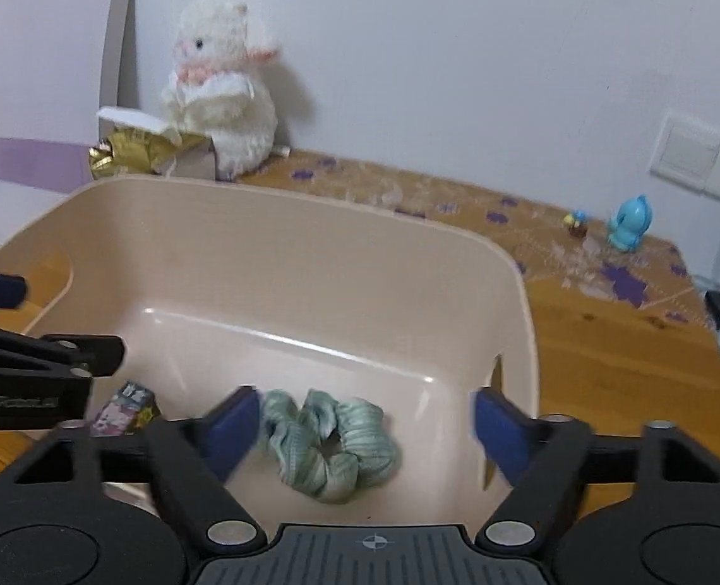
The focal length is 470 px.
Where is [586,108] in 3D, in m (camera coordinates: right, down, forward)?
(0.281, -0.229, 0.508)

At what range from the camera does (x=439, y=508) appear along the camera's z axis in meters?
0.246

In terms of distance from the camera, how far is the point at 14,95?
2.077ft

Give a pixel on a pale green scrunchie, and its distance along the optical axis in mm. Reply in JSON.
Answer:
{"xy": [330, 434], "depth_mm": 266}

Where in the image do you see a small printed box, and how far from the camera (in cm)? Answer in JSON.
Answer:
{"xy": [125, 409], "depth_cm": 25.7}

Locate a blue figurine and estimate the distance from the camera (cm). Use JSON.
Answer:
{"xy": [630, 223], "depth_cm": 49.7}

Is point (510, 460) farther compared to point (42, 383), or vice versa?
point (42, 383)

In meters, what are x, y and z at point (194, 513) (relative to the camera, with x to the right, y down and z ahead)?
(-0.025, 0.033, 0.062)

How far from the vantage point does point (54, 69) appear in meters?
0.593

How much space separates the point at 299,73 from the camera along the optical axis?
59.1 cm

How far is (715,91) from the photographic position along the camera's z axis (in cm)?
42.9

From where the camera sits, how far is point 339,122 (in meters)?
0.619

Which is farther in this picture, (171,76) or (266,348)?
(171,76)

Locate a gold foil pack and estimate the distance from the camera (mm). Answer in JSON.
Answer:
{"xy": [138, 153], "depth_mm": 490}

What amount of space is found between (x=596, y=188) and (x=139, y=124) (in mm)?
569

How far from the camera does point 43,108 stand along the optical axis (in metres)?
0.627

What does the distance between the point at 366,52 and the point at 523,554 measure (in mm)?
604

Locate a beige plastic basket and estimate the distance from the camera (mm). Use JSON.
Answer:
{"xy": [314, 229], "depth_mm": 297}

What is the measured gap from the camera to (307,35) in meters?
0.555

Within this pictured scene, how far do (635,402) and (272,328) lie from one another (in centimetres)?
29.6

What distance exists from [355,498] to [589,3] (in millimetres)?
561

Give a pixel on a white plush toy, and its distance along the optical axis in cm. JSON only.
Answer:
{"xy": [223, 96], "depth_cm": 50.3}
